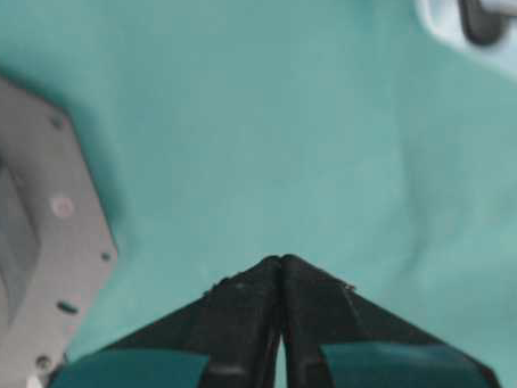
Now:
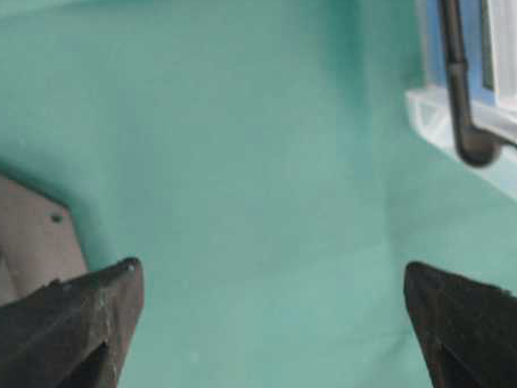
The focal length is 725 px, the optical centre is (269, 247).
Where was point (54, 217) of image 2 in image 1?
[54, 124]
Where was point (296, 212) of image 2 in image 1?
[302, 117]
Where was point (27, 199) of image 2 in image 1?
[24, 103]
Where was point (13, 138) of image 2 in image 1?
[8, 39]
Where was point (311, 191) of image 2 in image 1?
[317, 95]
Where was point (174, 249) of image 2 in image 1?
[177, 157]
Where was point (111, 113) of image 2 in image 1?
[107, 12]
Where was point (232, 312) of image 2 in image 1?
[239, 223]
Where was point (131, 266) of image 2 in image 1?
on the gripper
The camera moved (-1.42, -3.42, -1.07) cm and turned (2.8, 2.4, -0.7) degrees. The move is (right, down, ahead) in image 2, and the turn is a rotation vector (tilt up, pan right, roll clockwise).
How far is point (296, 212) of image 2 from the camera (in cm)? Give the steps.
Same point in image 1: (302, 117)
Lens distortion: small
With the camera's turn undone = (302, 117) rotated by (-2.8, -2.4, 0.7) degrees = (273, 154)
Shift in y = 154 - 212 = -58 px
Pixels from centre = 154 - 247 = -93 px
Depth = (focal length · move down - pixels from centre · move ahead) / shift = (725 · (-3.42) - (-93) · (-1.07)) / (-58) = (-2479.5 - 99.51) / (-58) = -2579.01 / (-58) = 44.5 cm
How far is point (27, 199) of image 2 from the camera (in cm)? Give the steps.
Same point in image 1: (24, 103)
Lens distortion: small
With the camera's turn undone = (24, 103) rotated by (-2.8, -2.4, 0.7) degrees = (-6, 134)
Shift in y = 134 - 199 = -65 px
Pixels from centre = 134 - 247 = -113 px
Depth = (focal length · move down - pixels from centre · move ahead) / shift = (725 · (-3.42) - (-113) · (-1.07)) / (-65) = (-2479.5 - 120.91) / (-65) = -2600.41 / (-65) = 40.0 cm
